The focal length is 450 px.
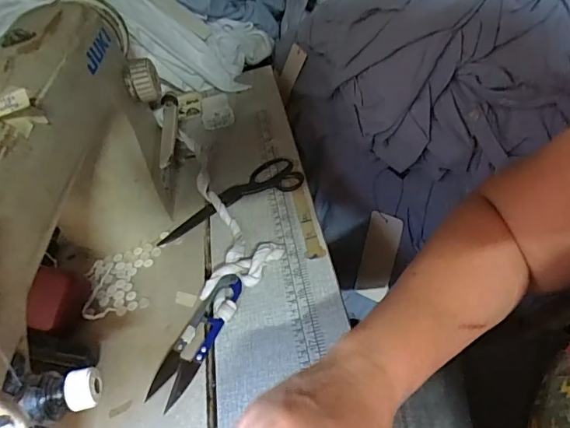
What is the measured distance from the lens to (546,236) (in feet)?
1.03

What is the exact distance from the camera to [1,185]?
24.0cm

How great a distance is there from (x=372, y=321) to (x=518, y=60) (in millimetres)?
377

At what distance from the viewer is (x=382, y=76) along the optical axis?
565mm

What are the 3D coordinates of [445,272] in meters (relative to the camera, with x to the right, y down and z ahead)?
(0.112, 0.041, 0.316)

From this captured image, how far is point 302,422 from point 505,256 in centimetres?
20.6

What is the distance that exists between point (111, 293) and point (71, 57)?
0.21 meters

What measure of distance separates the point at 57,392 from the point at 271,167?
1.161 feet

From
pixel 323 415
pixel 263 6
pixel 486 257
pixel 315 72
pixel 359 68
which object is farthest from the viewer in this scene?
pixel 263 6

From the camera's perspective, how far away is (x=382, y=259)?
611mm

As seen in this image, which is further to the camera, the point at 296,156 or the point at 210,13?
the point at 210,13

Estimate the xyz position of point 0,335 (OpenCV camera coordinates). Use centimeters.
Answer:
(-12.9, 5.5, 20.6)

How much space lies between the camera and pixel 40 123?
291mm

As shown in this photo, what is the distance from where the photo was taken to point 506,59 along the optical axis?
50.7cm

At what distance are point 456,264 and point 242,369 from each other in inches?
7.08

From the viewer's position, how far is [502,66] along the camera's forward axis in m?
0.51

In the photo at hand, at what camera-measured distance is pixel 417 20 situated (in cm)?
52.4

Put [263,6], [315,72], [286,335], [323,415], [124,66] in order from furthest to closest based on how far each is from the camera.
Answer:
[263,6] → [315,72] → [124,66] → [286,335] → [323,415]

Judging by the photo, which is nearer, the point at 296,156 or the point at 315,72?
the point at 296,156

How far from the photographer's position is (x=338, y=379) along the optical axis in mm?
251

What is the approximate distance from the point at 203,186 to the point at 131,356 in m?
0.20

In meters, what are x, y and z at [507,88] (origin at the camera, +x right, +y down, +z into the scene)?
(0.250, -0.141, 0.511)

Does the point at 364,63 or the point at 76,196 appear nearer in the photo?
the point at 76,196
